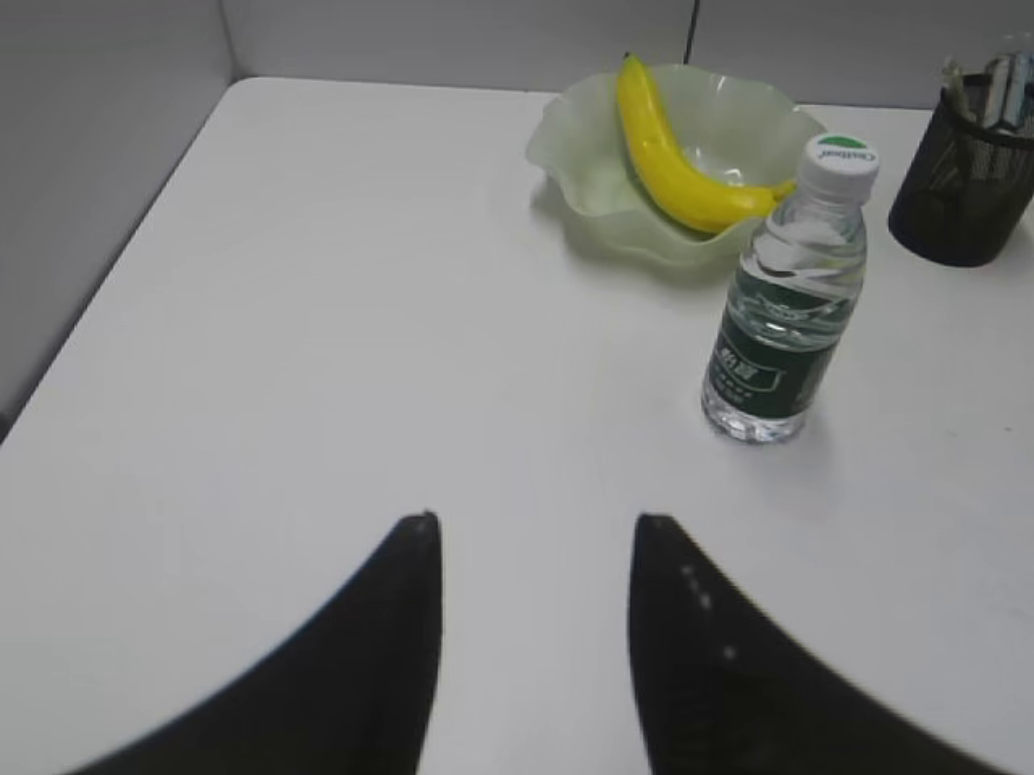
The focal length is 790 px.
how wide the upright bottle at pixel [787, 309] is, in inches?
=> Approximately 2.2 in
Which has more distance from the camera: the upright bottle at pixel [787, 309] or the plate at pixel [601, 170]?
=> The plate
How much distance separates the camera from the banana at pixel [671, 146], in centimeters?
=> Approximately 57.2 cm
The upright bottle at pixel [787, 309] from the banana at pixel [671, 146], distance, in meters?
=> Approximately 0.240 m
